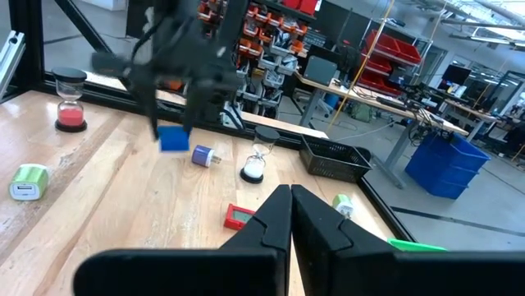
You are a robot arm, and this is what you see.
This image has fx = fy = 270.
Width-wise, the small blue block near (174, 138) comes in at 3.2 cm.
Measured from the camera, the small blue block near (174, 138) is 31.0 cm away.
